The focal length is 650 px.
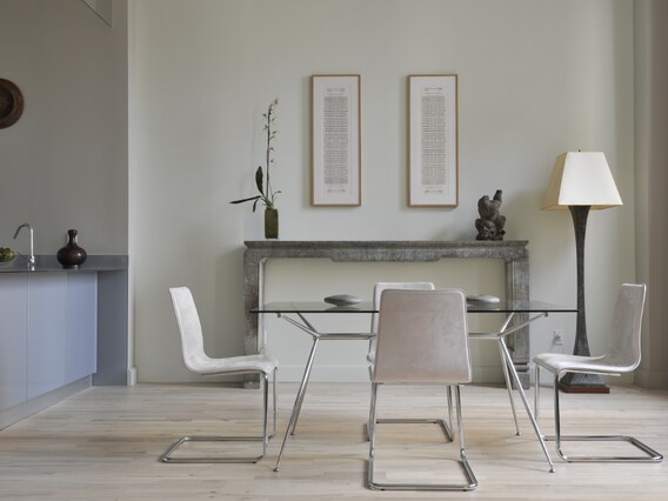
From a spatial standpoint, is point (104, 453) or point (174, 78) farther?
point (174, 78)

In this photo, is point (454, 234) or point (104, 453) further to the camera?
point (454, 234)

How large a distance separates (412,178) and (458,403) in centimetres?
243

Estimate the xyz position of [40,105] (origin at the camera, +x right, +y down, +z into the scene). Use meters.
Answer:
(-2.19, -1.09, 4.95)

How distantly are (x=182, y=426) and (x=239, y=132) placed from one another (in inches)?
91.3

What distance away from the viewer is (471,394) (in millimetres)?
4407

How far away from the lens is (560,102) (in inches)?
192

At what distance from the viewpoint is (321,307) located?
128 inches

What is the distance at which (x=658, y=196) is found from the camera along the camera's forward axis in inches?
181

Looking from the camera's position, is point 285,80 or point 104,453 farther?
point 285,80

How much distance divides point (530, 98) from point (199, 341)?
311cm

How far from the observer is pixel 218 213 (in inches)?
195

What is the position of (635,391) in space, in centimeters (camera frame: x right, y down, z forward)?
(209, 97, 449)

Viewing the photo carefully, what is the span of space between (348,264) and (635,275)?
6.98ft

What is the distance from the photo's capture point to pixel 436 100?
4.91 meters

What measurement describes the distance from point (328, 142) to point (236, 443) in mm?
2484

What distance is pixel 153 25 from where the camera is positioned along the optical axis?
5019 mm

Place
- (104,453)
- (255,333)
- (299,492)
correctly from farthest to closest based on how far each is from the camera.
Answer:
(255,333), (104,453), (299,492)

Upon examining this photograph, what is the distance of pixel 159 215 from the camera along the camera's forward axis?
16.3 feet

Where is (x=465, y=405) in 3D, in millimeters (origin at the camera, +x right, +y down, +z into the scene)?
(823, 971, 4092)

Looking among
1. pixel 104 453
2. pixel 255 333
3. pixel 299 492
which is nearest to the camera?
pixel 299 492

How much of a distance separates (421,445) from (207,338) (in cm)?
224

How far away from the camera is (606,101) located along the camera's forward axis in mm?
4859
